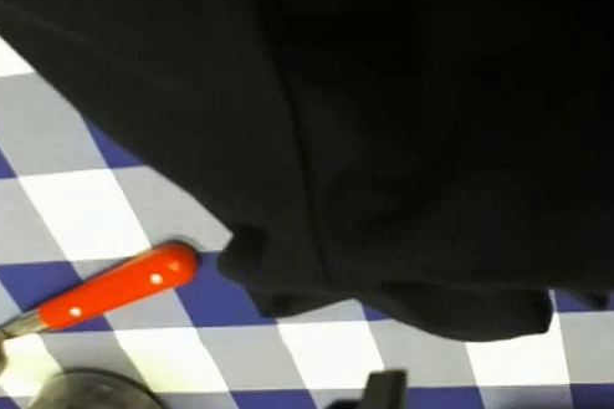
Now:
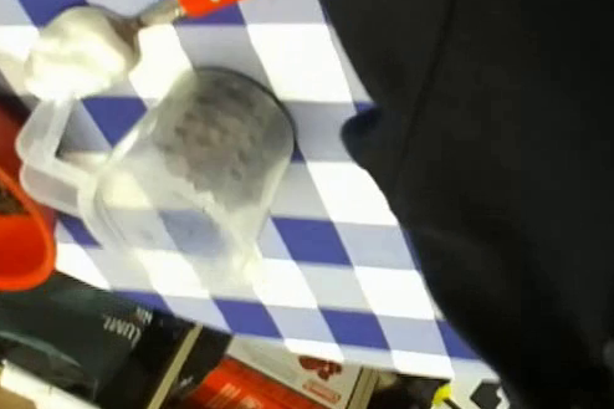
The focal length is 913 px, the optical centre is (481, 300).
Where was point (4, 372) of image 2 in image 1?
out of view
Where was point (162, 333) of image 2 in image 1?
out of view
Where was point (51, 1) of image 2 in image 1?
out of view
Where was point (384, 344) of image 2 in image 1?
out of view
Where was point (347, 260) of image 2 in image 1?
out of view
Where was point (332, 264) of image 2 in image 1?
out of view
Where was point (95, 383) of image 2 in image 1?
out of view
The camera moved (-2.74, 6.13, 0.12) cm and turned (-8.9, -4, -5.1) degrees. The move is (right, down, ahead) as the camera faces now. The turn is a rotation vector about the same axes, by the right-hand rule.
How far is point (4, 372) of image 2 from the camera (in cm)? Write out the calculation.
In image 1: out of view, so can't triangulate
Depth ≈ 147.7 cm
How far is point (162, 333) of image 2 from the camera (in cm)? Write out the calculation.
In image 1: out of view, so can't triangulate
Depth ≈ 163.8 cm
